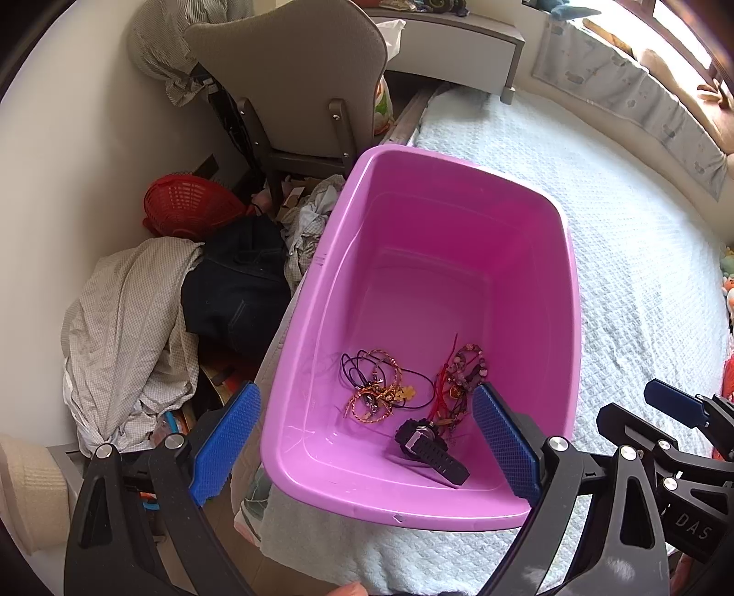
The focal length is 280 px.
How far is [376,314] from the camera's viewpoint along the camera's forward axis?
0.407m

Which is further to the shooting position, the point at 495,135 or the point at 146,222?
the point at 146,222

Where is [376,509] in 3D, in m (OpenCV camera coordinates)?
(0.007, 0.145, 0.164)

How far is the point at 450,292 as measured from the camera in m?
0.422

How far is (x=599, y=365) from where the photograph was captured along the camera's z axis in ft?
1.229

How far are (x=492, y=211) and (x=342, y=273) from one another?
205 mm

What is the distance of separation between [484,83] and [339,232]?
2.332ft

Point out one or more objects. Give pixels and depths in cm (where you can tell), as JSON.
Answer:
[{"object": "red mesh basket", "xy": [188, 211]}, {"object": "large pink plastic tub", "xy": [569, 294], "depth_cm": 22.9}, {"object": "black watch", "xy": [429, 452], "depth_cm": 27.1}, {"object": "grey chair", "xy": [294, 78], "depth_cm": 43.2}, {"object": "red-corded beaded bracelet", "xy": [464, 376]}]

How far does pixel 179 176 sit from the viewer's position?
1.947 feet

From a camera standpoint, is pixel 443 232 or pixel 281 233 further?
pixel 281 233

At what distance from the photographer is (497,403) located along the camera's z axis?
0.311ft

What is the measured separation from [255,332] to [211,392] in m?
0.212

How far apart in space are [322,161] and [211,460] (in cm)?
79.4

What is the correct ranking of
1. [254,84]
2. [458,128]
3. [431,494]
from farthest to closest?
[458,128] → [254,84] → [431,494]

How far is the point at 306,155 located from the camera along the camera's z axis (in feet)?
2.364

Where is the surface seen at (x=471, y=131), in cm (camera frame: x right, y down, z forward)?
(26.1, -44.0, 57.0)

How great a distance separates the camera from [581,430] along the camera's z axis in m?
0.337

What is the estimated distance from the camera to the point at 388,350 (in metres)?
0.391
